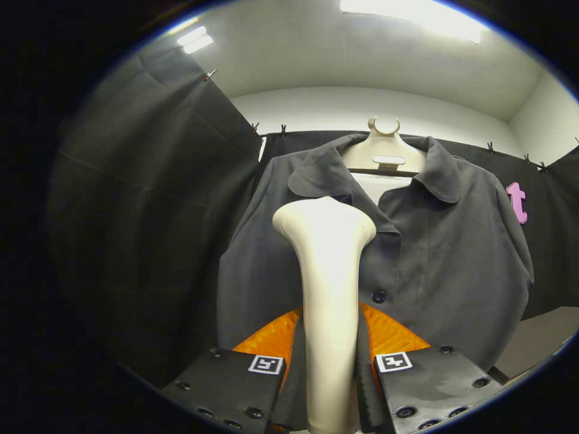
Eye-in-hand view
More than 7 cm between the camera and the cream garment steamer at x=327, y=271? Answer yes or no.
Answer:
yes
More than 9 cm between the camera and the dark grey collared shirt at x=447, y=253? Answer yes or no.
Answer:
yes
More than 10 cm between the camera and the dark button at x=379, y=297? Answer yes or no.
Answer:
yes
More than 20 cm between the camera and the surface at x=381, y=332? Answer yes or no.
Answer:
no
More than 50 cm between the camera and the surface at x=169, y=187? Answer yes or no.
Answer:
yes
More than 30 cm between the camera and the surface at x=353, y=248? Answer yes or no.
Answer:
no
